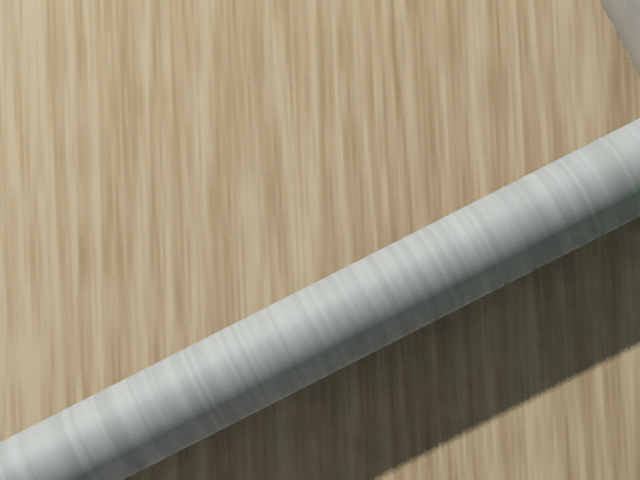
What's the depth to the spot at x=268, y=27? 485 millimetres
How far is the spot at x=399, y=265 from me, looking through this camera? 456 millimetres
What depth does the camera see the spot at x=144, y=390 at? 453 millimetres
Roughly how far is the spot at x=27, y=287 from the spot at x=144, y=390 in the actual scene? 53 millimetres
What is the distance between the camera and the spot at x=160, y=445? 454 millimetres
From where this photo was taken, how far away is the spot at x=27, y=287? 479 millimetres
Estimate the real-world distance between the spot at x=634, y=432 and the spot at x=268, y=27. 159 millimetres
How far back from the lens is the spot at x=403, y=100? 484 millimetres
